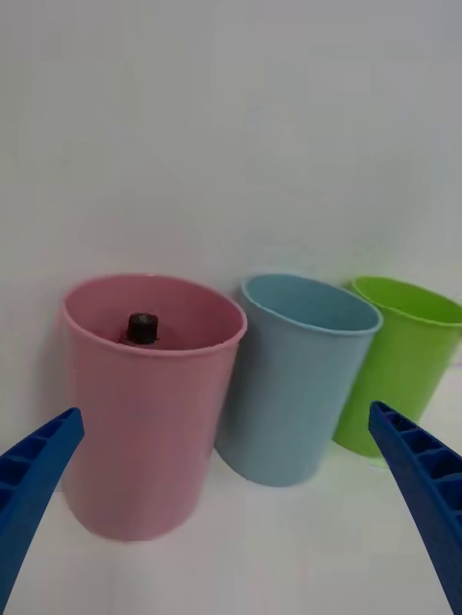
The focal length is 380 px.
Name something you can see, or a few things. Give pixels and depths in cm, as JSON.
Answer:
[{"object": "pink bin", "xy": [145, 422], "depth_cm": 30.5}]

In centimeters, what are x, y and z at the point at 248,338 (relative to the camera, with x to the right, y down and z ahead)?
(2.1, 3.2, 41.7)

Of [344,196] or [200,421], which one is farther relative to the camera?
[344,196]

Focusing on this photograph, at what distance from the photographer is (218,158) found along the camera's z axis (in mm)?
403

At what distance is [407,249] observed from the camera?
1.920ft

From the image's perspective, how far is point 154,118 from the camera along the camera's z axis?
1.190ft

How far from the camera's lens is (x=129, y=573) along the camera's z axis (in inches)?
13.47

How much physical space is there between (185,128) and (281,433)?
34.3 cm

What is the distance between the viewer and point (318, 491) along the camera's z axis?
46.7 centimetres

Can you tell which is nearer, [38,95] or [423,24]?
[38,95]

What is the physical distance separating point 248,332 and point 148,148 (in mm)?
214

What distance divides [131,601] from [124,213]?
35.6 cm

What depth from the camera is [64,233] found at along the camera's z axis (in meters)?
0.37

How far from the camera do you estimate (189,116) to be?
0.38m

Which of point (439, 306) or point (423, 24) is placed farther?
point (439, 306)

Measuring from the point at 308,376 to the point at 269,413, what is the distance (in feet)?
0.22

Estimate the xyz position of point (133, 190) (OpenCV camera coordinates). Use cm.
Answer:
(-9.7, -12.0, 38.1)

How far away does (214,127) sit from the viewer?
1.274 ft
